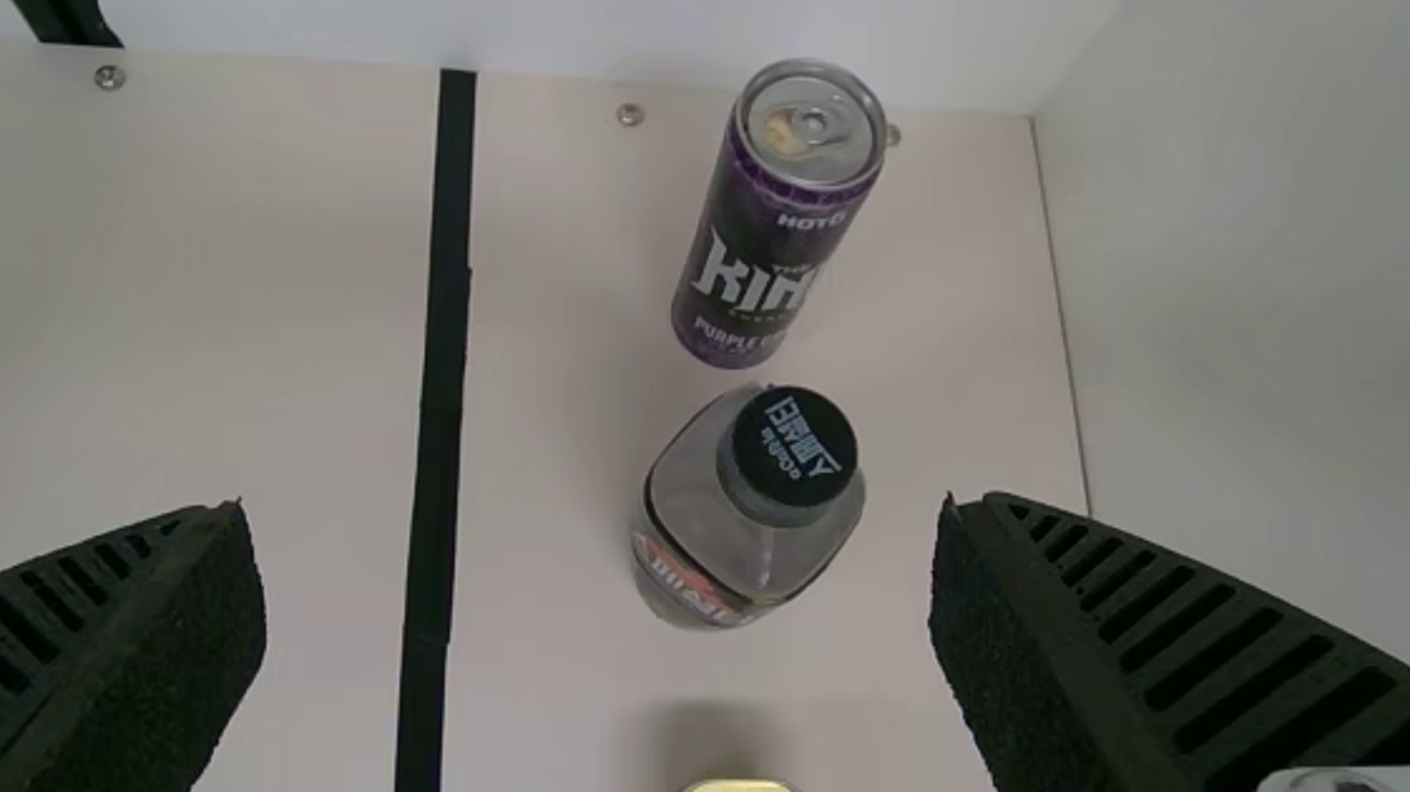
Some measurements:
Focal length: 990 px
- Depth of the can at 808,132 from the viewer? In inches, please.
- The depth is 13.5 in.
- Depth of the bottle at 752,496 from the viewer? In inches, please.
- The depth is 11.3 in.
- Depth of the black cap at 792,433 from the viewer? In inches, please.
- The depth is 11.4 in.
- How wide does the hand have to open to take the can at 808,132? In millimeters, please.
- Around 54 mm across.
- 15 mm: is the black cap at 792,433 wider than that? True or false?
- true
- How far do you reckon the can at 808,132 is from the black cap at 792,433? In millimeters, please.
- roughly 118 mm
